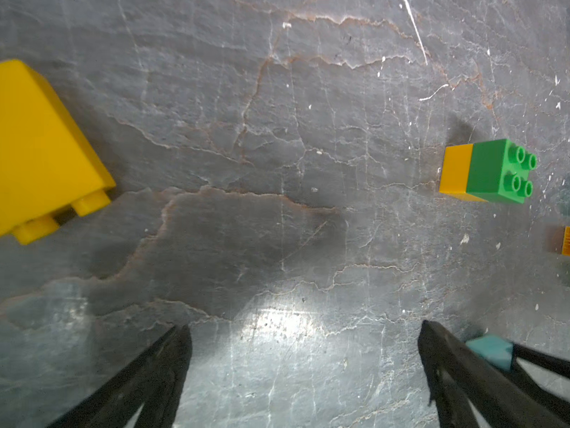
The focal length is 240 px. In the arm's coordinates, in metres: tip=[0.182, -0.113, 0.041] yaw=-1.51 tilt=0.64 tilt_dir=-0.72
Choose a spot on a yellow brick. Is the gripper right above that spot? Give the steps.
Yellow brick: at (27, 148)
Spot straight below the gripper: (277, 308)
Error right in the image ≈ -0.082 m
Error up in the image ≈ 0.066 m
Image right, in the arm's axes = (cos(yaw), sin(yaw)) = (cos(-1.51), sin(-1.51)) = (0.061, -0.998)
Image up, in the arm's axes = (-sin(yaw), cos(yaw)) = (0.998, 0.061)
Move = error right × image right + error up × image up = -0.082 × (0.061, -0.998) + 0.066 × (0.998, 0.061) = (0.061, 0.086) m
Goal = tip + move = (0.182, -0.113) + (0.061, 0.086) = (0.243, -0.027) m
Length of the move = √(0.061² + 0.086²) = 0.105 m
Lined up (within 0.02 m)? 0.105 ≥ 0.02, so no
